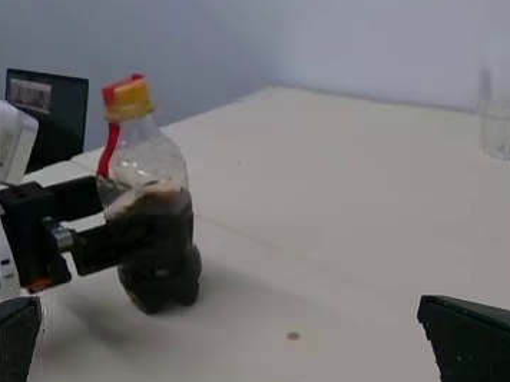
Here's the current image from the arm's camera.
* **the yellow cap seen at (128, 102) width estimate:** 3cm
